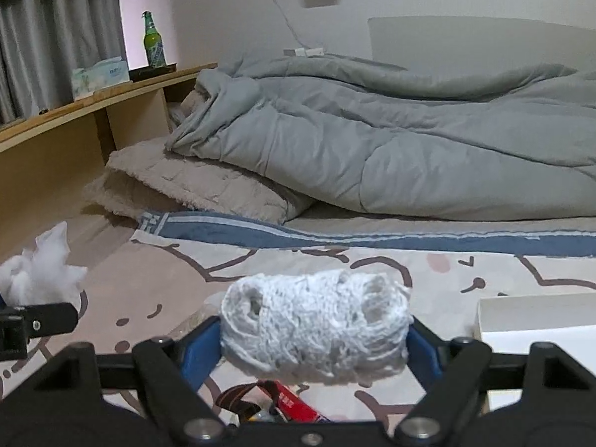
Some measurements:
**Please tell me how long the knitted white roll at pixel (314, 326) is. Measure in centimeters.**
6.3 centimeters

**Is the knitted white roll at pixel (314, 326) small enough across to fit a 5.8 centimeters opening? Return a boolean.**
true

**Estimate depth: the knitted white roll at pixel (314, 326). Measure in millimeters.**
115 millimeters

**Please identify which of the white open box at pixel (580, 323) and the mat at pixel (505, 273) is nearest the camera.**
the white open box

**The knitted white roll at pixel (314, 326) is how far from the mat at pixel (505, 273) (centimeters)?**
45.5 centimeters

